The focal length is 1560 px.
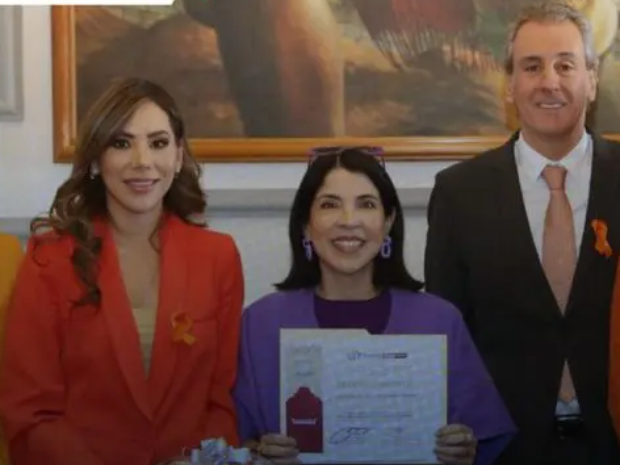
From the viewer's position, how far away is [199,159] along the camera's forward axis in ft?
14.9

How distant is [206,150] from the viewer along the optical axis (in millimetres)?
4544

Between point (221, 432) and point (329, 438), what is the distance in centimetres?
24

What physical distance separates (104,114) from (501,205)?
0.92 m

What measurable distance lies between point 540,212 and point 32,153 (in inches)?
66.1

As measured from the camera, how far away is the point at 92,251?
344 cm

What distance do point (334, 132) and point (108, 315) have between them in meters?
1.36

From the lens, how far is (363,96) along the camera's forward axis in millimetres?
4552

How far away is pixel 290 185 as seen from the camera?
4.58 meters

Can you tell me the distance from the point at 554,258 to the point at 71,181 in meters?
1.11

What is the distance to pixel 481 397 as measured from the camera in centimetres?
337

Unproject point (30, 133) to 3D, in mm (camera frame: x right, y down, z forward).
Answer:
(-802, -287, 4623)

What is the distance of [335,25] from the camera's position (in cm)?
455

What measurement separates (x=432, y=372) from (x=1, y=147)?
183cm

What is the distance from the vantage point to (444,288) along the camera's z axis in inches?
142

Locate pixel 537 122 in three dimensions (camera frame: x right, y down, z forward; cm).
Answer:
(53, -26, 359)

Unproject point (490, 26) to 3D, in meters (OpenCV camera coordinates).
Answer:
(0.53, -0.60, 4.53)

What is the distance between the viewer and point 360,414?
331 centimetres
